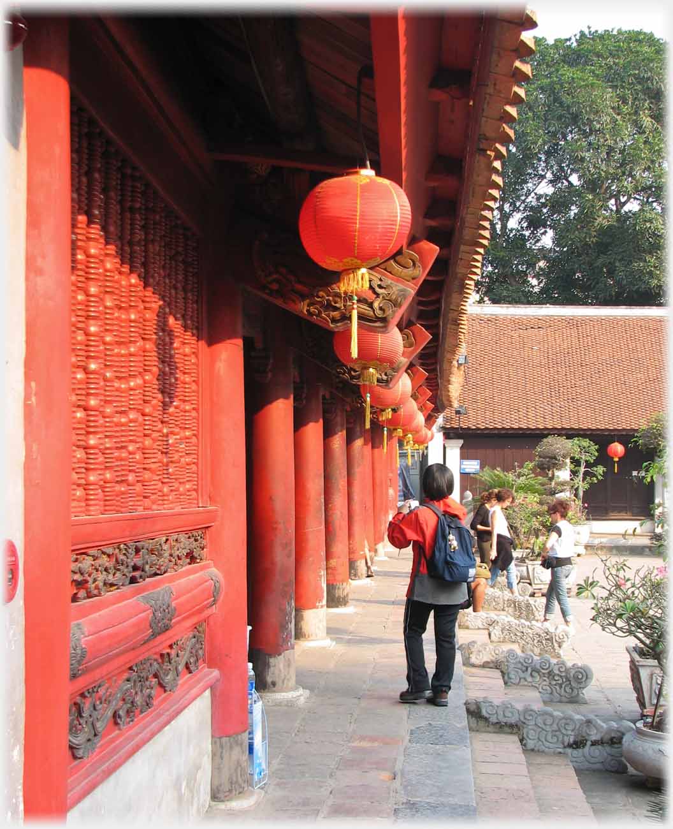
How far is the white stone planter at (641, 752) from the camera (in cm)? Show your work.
Edge pixels: (640, 721), (640, 775)
Actual span ≈ 29.9 cm
Apparent span = 775 − 721 = 54 px
Focal length ≈ 980 px
Distance from the camera = focal length × actual span / apparent span = 980 × 29.9 / 54 = 542.6 cm
